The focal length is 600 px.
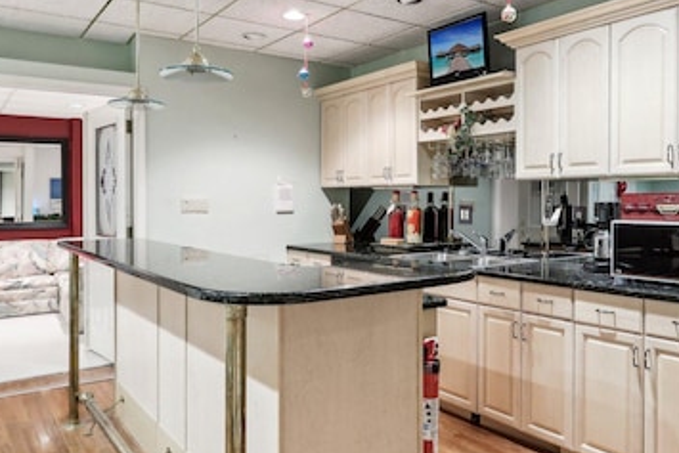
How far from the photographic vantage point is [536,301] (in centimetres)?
300

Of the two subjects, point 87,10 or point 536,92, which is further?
point 87,10

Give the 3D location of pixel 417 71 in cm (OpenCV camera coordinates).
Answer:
(59, -115, 440)

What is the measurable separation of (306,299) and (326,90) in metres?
3.95

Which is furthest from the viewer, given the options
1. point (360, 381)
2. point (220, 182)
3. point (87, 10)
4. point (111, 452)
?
point (220, 182)

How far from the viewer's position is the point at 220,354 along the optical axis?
2.30m

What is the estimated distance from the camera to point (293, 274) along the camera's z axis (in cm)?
205

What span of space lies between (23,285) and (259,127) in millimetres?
3686

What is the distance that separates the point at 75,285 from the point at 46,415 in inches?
33.5

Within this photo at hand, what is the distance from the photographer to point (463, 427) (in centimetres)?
347

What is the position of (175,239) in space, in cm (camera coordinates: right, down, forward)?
(-128, 9, 490)

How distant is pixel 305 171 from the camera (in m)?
5.47

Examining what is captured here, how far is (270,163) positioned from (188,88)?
0.92 metres

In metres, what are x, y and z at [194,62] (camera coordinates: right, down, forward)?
(-0.65, -0.75, 2.75)

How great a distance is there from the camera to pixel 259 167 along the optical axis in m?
5.22

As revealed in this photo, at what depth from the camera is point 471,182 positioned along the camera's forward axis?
14.5 ft

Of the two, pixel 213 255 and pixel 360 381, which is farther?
pixel 213 255

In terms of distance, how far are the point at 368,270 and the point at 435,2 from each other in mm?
2238

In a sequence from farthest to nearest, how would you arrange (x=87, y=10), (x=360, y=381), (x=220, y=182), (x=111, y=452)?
(x=220, y=182), (x=87, y=10), (x=111, y=452), (x=360, y=381)

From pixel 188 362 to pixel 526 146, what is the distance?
2.22m

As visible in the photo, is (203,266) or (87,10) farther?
(87,10)

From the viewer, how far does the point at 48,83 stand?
4473 millimetres

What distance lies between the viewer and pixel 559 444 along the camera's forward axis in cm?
295
